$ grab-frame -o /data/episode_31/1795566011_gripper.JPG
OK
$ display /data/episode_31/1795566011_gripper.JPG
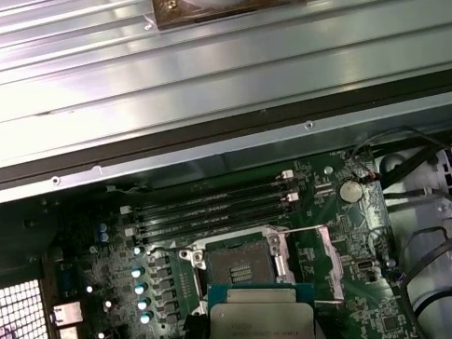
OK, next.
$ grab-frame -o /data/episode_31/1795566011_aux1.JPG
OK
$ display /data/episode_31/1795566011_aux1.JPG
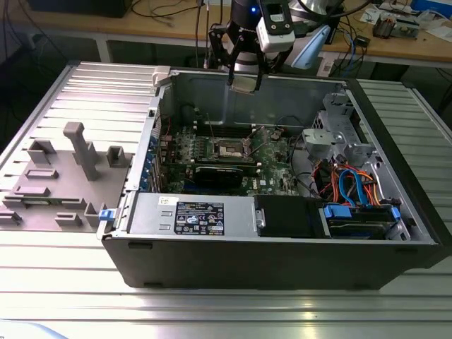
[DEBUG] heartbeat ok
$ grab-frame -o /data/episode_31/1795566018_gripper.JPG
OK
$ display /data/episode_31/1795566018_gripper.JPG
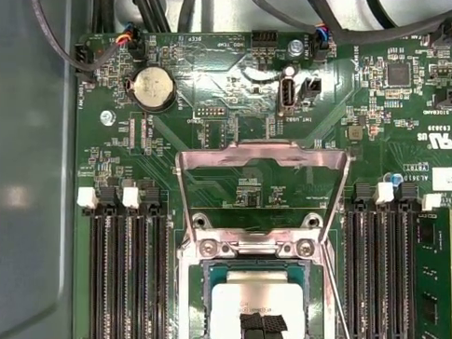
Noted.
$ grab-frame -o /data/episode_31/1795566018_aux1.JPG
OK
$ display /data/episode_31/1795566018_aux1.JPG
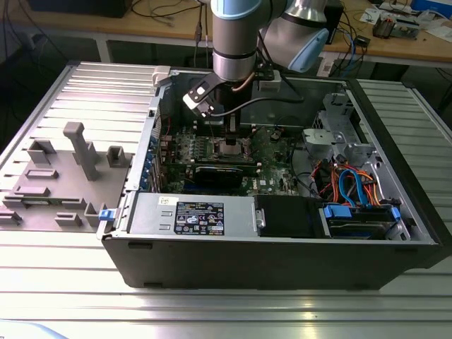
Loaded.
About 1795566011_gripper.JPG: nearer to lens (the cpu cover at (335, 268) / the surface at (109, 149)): The surface at (109, 149).
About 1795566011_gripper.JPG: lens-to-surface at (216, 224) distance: 336mm.
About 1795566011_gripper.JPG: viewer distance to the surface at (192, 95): 380mm.
